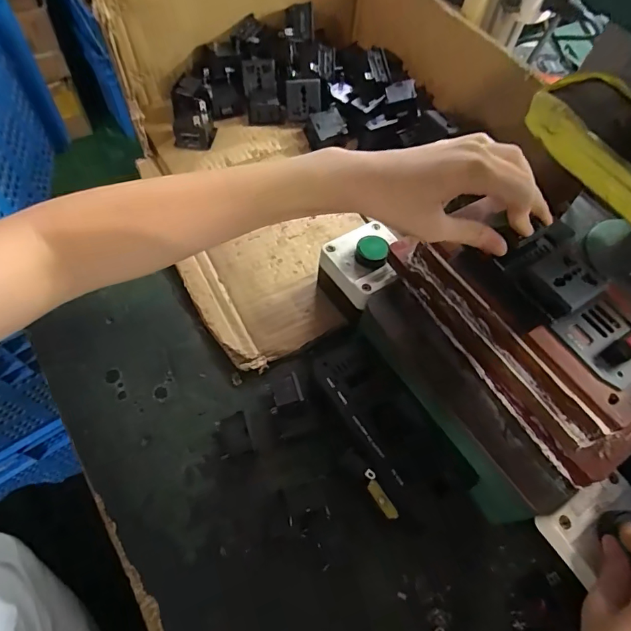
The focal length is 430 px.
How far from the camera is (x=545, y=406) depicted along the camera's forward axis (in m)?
0.287

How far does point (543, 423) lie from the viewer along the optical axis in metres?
0.284

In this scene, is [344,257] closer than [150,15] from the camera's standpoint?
Yes

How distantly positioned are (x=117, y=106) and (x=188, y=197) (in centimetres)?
137.4

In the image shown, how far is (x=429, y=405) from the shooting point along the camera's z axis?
1.077 ft

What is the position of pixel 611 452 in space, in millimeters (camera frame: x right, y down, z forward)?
(191, 89, 275)

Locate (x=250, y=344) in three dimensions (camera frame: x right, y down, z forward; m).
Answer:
(-0.058, 0.026, 0.381)

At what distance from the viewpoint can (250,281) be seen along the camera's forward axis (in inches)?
16.35

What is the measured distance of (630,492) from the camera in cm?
28.8

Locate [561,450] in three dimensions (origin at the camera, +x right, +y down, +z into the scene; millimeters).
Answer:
(160, 88, 277)

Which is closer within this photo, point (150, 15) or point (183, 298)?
point (183, 298)

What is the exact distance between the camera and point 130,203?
0.921 feet

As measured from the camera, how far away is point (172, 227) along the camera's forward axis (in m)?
0.289

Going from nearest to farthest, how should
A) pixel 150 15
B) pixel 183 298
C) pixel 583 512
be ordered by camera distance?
1. pixel 583 512
2. pixel 183 298
3. pixel 150 15

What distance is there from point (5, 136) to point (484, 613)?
690mm

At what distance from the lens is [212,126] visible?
50.3 centimetres

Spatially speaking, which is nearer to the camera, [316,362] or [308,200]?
[308,200]

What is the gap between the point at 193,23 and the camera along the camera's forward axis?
1.681ft

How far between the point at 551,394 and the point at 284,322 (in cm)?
22.4

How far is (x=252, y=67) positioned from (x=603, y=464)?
0.533 metres

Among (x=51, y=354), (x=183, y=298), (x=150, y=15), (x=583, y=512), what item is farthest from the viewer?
(x=150, y=15)

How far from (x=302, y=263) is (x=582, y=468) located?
11.31 inches

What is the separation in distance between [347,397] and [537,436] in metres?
0.134
